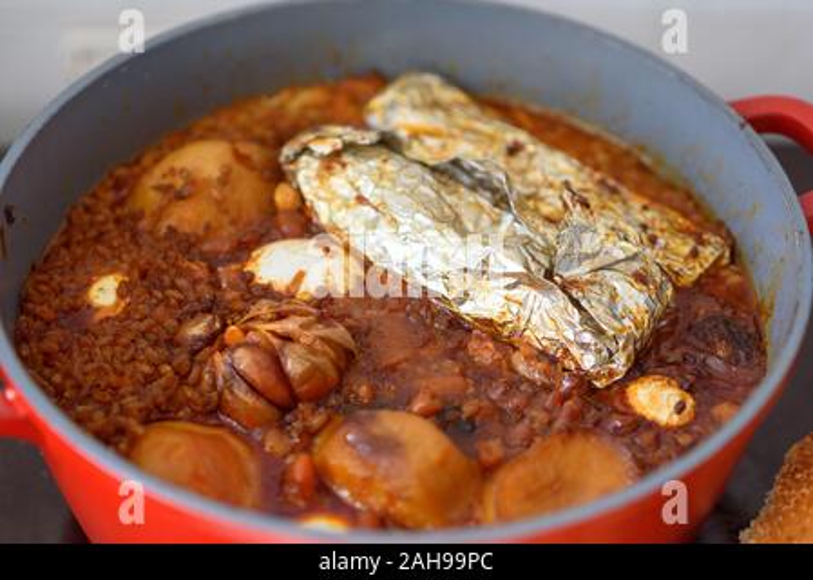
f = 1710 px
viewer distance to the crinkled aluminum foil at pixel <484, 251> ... 0.647 m.
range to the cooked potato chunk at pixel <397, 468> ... 0.564 m.
